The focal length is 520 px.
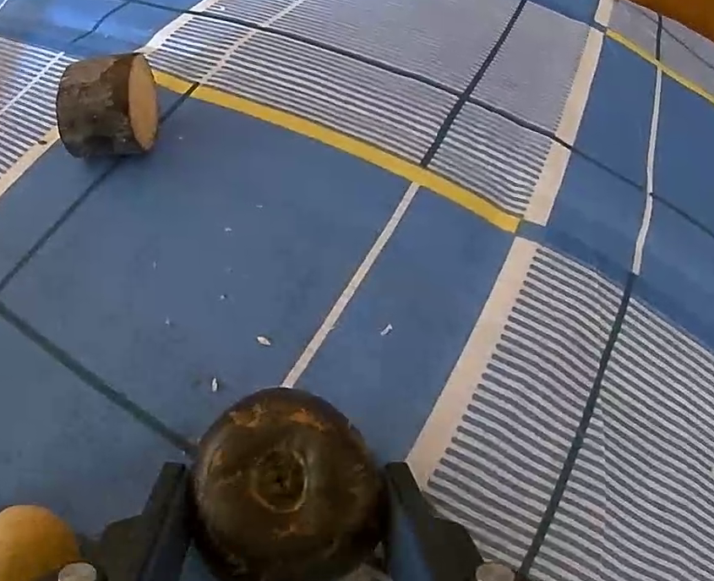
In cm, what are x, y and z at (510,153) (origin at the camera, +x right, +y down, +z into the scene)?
(5.6, -4.9, 17.7)

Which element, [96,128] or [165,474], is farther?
[96,128]

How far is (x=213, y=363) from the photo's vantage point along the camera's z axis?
5.21 inches

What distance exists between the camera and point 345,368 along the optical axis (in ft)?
0.442

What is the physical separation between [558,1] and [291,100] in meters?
0.171

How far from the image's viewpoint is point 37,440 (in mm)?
116

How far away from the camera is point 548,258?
15.6cm

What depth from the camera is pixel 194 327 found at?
137 millimetres

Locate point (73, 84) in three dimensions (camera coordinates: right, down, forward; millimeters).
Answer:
(-89, -70, 142)

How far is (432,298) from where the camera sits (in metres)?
0.147

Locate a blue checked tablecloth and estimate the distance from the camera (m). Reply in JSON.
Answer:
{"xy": [464, 153], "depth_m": 0.176}

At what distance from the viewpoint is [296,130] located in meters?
0.176

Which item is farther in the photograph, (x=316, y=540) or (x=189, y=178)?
(x=189, y=178)

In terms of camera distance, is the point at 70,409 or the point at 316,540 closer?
the point at 316,540

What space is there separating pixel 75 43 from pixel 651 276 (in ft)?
0.856

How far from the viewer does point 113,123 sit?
14.7cm

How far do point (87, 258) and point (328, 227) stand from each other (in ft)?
0.248

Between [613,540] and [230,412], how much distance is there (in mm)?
105
